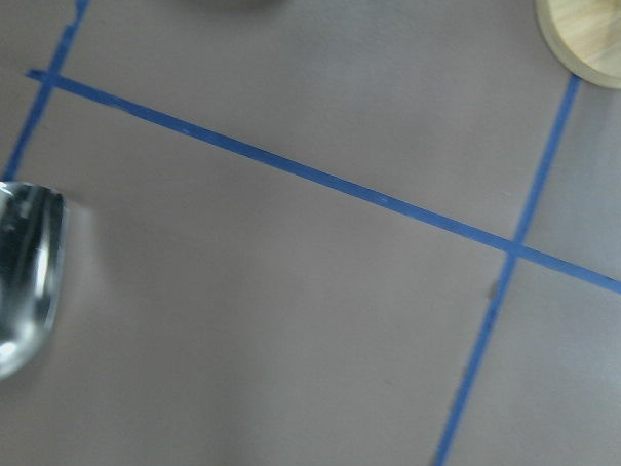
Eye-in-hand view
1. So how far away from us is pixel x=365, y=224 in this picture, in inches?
Roughly 15.5 inches.
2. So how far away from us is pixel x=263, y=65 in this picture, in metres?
Close to 0.390 metres.
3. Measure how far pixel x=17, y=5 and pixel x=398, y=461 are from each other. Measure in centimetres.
Straight line: 48.1 centimetres.
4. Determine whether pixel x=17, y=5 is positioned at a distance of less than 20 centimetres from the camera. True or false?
false
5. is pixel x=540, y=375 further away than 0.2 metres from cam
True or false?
true
